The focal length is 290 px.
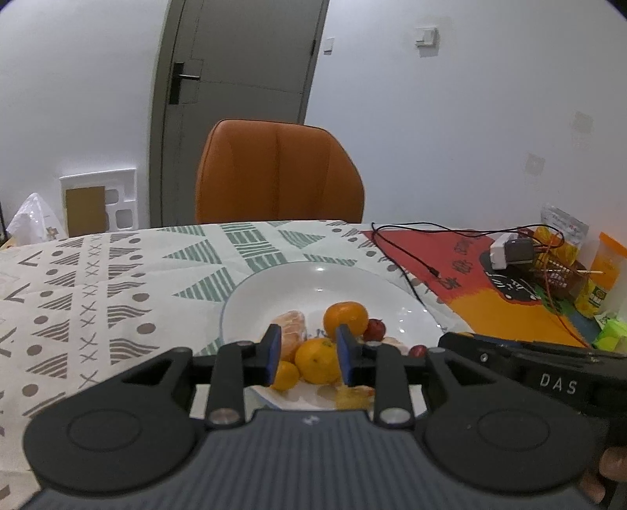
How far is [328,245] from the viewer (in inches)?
18.05

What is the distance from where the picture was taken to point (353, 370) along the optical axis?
0.328ft

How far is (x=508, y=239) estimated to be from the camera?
52.7 centimetres

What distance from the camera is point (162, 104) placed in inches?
47.43

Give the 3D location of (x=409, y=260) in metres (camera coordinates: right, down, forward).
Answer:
(0.171, -0.003, 0.483)

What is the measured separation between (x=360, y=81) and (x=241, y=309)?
1305 mm

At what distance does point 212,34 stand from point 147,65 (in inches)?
14.75

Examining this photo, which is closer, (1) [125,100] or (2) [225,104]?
(1) [125,100]

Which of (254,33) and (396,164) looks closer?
(396,164)

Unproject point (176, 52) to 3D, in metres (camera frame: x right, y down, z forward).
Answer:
(-0.679, -1.064, 1.085)

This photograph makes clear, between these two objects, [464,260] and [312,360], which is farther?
[464,260]

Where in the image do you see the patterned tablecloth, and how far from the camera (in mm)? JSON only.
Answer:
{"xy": [98, 298], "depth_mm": 250}

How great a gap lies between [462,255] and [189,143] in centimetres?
142.3

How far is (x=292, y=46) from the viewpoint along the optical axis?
1.340 m

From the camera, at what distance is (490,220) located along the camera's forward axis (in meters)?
0.763

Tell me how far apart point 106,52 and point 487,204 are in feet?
5.889

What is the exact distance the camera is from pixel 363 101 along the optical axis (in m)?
1.176

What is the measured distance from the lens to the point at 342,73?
4.146 feet
